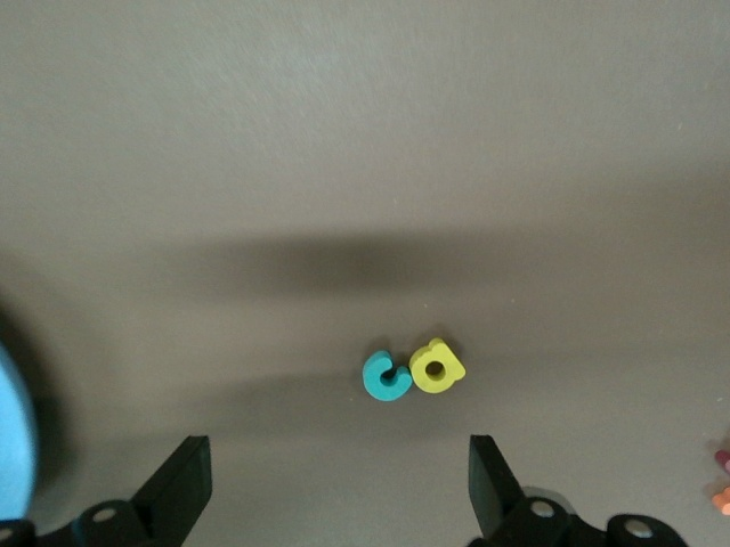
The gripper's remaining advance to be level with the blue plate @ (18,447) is 1.2 inches.
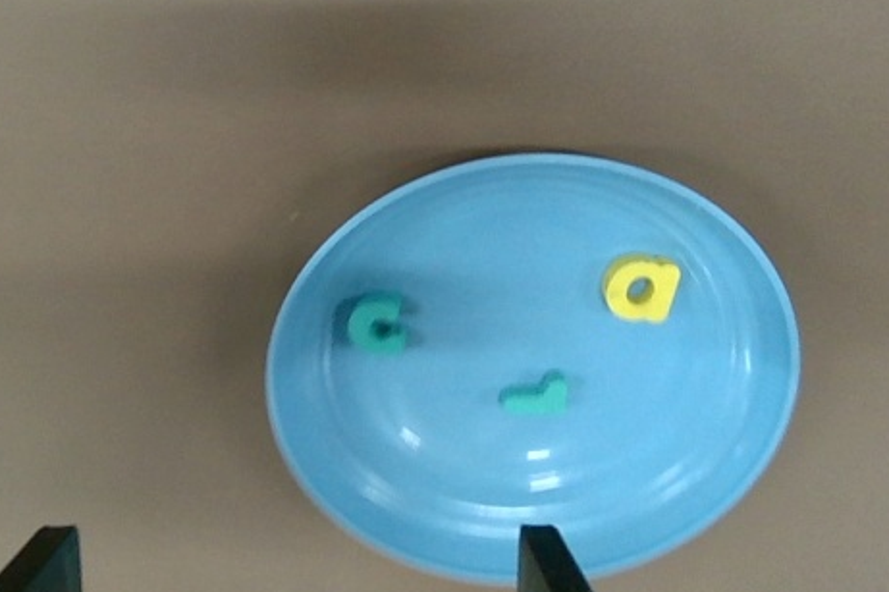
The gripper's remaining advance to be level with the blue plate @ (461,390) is 5.7 inches.
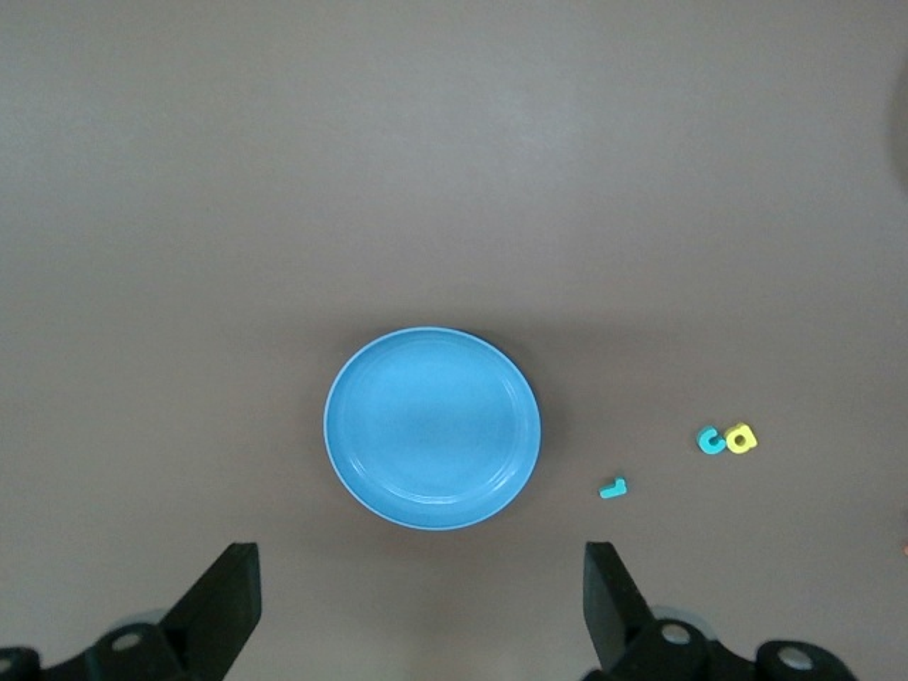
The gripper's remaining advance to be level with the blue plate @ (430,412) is 13.8 inches.
